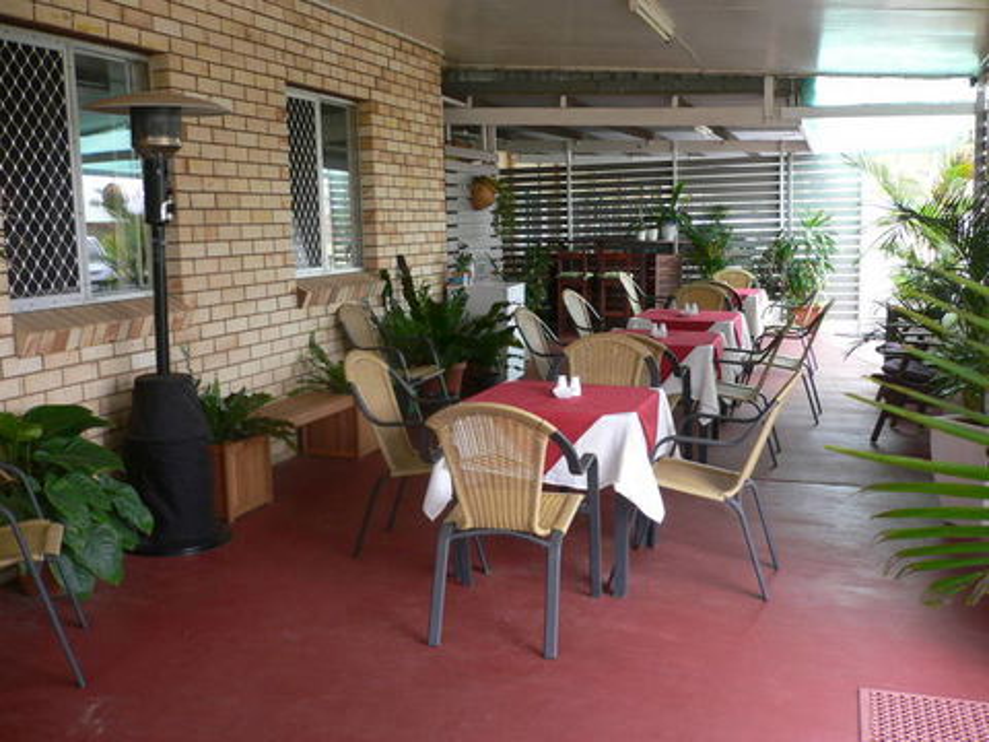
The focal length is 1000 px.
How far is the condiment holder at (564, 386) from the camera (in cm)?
430.4
